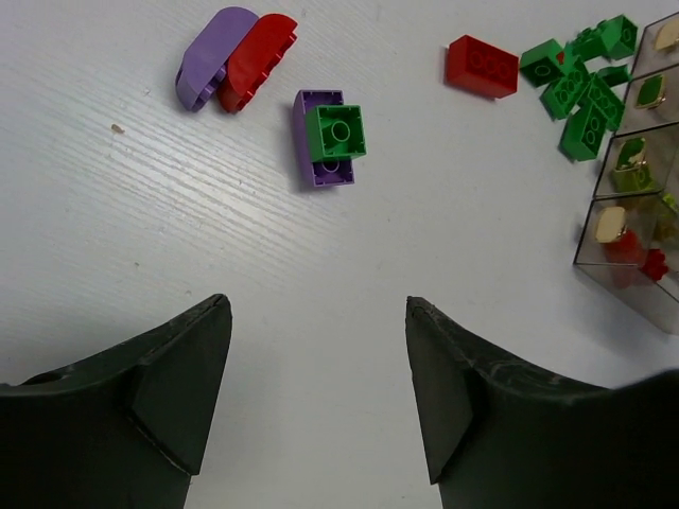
**Using only one horizontal arrow key, which one, right or left, walks a crosshair from the purple brick at (331, 173) onto the loose red brick at (482, 66)?**
right

**If the bins at (637, 295) were slid sideways to the nearer side edge of the photo, which edge would it reach, right or left?**
right

**Using pixel coordinates with the origin at the top-left corner, does the loose red brick at (482, 66) have a smaller x value than the green brick at (337, 132)?**
no

**To centre the bins at (637, 295) in the photo, should the camera be panned right or left?**
right

